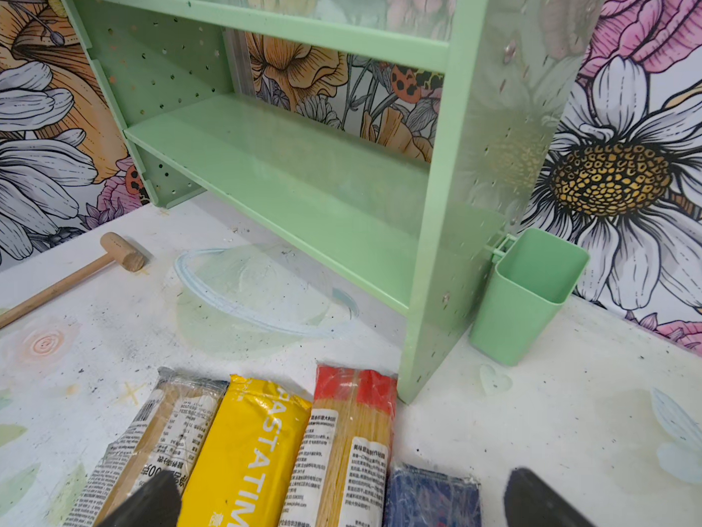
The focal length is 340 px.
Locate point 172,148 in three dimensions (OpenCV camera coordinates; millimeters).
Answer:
(-229, -135, 440)

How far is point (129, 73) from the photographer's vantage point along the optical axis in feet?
1.56

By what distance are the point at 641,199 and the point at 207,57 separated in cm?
60.8

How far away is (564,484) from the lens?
276mm

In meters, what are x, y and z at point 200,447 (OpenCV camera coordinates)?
(-0.129, 0.148, 0.275)

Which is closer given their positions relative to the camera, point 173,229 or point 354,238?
point 354,238

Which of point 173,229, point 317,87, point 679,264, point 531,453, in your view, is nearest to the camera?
point 531,453

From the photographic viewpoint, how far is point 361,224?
32.1cm

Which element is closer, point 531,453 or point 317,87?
point 531,453

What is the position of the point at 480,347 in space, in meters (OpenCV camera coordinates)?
(0.138, 0.086, 0.360)

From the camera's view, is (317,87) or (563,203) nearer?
(563,203)

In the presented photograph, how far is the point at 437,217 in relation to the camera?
0.626 feet

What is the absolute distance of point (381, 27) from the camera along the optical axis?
0.17 m

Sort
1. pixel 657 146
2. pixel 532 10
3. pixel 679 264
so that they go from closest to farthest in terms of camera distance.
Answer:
pixel 532 10, pixel 657 146, pixel 679 264

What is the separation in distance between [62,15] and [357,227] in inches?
20.27

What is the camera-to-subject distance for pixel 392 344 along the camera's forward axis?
37.7 cm

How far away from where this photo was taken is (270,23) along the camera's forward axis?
209 mm

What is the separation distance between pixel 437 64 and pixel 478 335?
26.7cm

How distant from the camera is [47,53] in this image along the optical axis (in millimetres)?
480

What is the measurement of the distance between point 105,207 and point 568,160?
28.08 inches

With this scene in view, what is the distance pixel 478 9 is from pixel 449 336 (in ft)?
0.84

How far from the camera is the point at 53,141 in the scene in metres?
0.52

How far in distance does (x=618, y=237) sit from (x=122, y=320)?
59.0 centimetres
